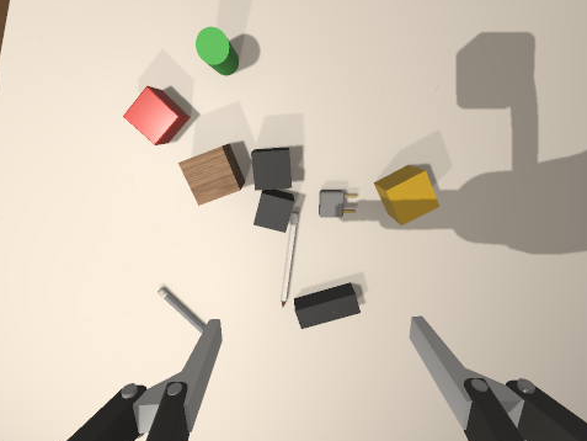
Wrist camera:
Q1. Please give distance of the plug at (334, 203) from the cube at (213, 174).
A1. about 139 mm

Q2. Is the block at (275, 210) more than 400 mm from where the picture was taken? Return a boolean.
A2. false

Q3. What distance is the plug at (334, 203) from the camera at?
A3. about 342 mm

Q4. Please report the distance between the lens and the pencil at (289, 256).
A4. about 369 mm

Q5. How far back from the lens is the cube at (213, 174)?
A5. about 295 mm

